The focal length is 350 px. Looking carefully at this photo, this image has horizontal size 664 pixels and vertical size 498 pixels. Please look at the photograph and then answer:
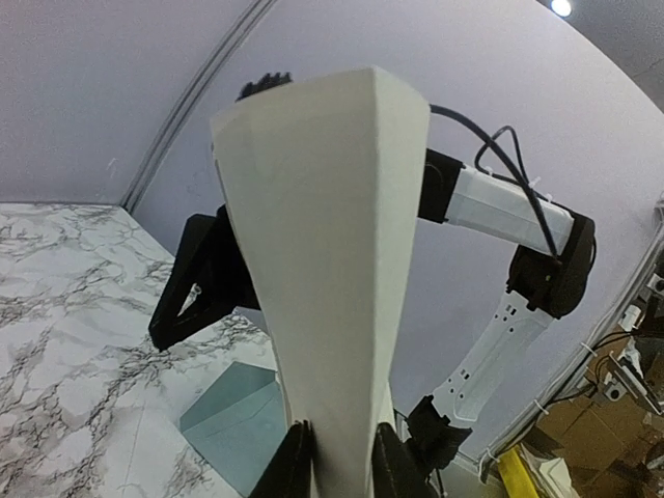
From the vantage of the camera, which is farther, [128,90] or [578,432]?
[578,432]

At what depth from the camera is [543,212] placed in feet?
1.06

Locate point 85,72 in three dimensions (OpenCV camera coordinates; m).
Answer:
(-0.415, -0.302, 0.417)

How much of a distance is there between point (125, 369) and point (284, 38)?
0.70 meters

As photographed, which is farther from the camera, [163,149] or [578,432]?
[578,432]

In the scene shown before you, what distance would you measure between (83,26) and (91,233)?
0.35 metres

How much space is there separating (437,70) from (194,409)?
70.6cm

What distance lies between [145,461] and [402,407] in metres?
0.55

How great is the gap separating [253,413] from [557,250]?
42.7cm

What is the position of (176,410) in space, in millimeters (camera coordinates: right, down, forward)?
(-185, 176, 346)

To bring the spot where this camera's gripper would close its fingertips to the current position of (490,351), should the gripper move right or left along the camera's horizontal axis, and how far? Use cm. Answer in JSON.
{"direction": "right", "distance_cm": 19.2}

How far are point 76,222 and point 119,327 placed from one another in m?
0.26

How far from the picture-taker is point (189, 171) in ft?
2.35

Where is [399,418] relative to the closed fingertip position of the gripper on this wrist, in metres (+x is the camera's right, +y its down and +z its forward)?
(0.128, 0.287, 0.580)

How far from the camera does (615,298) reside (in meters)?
0.58

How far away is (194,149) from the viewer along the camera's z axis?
71.2cm

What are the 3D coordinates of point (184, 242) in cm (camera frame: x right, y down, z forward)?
(-8.8, -0.8, 18.6)

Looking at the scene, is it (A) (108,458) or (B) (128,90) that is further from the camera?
(B) (128,90)

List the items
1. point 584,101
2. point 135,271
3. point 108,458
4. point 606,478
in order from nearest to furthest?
point 108,458 → point 135,271 → point 584,101 → point 606,478

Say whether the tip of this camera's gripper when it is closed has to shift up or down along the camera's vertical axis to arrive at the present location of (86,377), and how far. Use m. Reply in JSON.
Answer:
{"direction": "down", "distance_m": 0.075}

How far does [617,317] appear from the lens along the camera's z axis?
573 mm

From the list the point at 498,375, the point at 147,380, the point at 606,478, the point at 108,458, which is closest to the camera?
the point at 108,458

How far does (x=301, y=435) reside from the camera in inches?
3.31

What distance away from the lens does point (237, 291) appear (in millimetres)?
224

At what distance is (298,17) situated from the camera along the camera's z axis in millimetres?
651

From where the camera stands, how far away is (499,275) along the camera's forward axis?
630mm

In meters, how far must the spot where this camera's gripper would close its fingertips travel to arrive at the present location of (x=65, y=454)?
0.28
